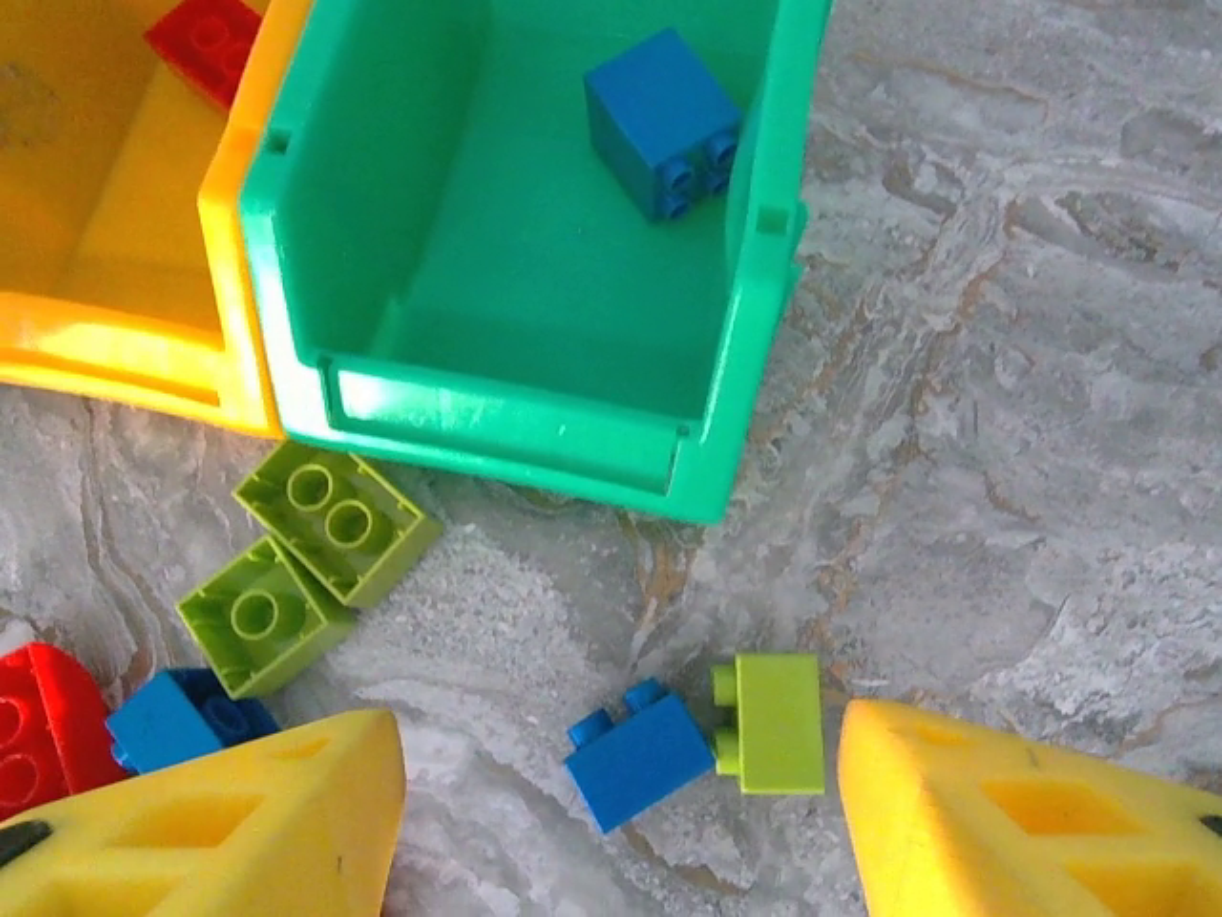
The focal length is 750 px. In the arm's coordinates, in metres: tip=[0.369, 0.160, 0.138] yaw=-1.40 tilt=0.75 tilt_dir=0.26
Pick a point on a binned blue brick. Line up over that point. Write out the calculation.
Binned blue brick: pixel (663, 123)
Spot straight below the gripper: (651, 719)
Offset right in the picture ≈ 0.009 m
Offset up in the picture ≈ 0.164 m
Picture right, in the arm's axes = (cos(yaw), sin(yaw)) = (cos(-1.40), sin(-1.40)) = (0.170, -0.985)
Picture up, in the arm's axes = (-sin(yaw), cos(yaw)) = (0.985, 0.170)
Move = offset right * picture right + offset up * picture up = 0.009 * (0.170, -0.985) + 0.164 * (0.985, 0.170) = (0.163, 0.019) m
Goal = tip + move = (0.369, 0.160) + (0.163, 0.019) = (0.532, 0.179) m
Distance to move = sqrt(0.163^2 + 0.019^2) = 0.164 m
Lined up before the move (within 0.02 m)? 0.164 >= 0.02, so no
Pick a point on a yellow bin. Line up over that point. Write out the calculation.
Yellow bin: pixel (111, 314)
Spot straight below the gripper: (651, 719)
Offset right in the picture ≈ -0.141 m
Offset up in the picture ≈ 0.105 m
Picture right, in the arm's axes = (cos(yaw), sin(yaw)) = (cos(-1.40), sin(-1.40)) = (0.170, -0.985)
Picture up, in the arm's axes = (-sin(yaw), cos(yaw)) = (0.985, 0.170)
Move = offset right * picture right + offset up * picture up = -0.141 * (0.170, -0.985) + 0.105 * (0.985, 0.170) = (0.079, 0.157) m
Goal = tip + move = (0.369, 0.160) + (0.079, 0.157) = (0.448, 0.317) m
Distance to move = sqrt(0.079^2 + 0.157^2) = 0.176 m
Lined up before the move (within 0.02 m)? 0.176 >= 0.02, so no
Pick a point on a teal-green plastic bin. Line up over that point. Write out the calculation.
Teal-green plastic bin: pixel (478, 310)
Spot straight below the gripper: (651, 719)
Offset right in the picture ≈ -0.053 m
Offset up in the picture ≈ 0.123 m
Picture right, in the arm's axes = (cos(yaw), sin(yaw)) = (cos(-1.40), sin(-1.40)) = (0.170, -0.985)
Picture up, in the arm's axes = (-sin(yaw), cos(yaw)) = (0.985, 0.170)
Move = offset right * picture right + offset up * picture up = -0.053 * (0.170, -0.985) + 0.123 * (0.985, 0.170) = (0.112, 0.073) m
Goal = tip + move = (0.369, 0.160) + (0.112, 0.073) = (0.481, 0.233) m
Distance to move = sqrt(0.112^2 + 0.073^2) = 0.134 m
Lined up before the move (within 0.02 m)? 0.134 >= 0.02, so no
